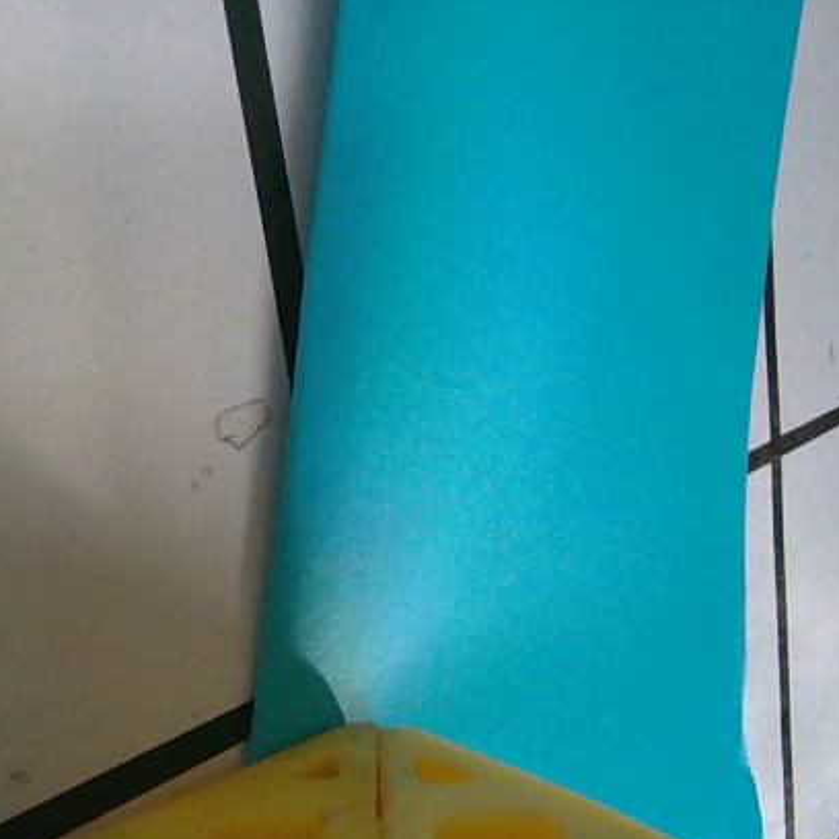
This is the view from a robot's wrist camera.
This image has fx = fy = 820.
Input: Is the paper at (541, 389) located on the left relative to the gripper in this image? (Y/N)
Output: N
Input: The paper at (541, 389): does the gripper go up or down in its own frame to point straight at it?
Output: up
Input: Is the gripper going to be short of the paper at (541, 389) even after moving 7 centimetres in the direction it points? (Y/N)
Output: N
